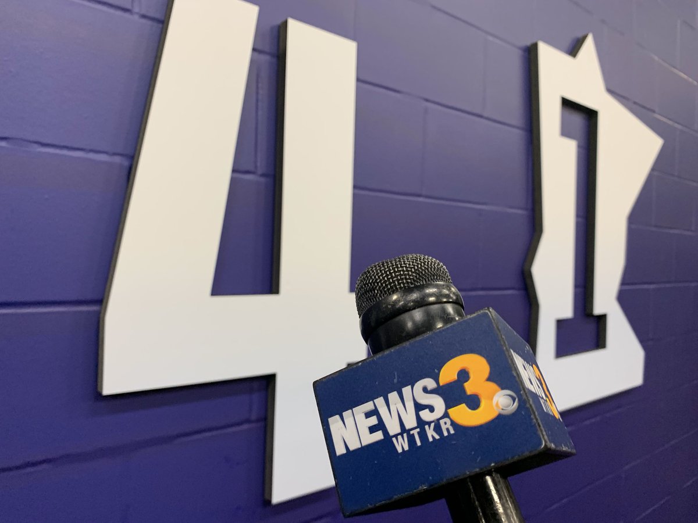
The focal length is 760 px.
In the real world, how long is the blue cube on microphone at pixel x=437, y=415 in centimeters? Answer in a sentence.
The longest visible dimension of the blue cube on microphone at pixel x=437, y=415 is 10.0 cm.

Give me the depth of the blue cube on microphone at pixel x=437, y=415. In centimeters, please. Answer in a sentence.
In this image, the depth of the blue cube on microphone at pixel x=437, y=415 is roughly 33.1 cm.

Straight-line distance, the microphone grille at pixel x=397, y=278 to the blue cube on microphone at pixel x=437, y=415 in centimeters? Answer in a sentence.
The real-world distance between the microphone grille at pixel x=397, y=278 and the blue cube on microphone at pixel x=437, y=415 is approximately 7.0 cm.

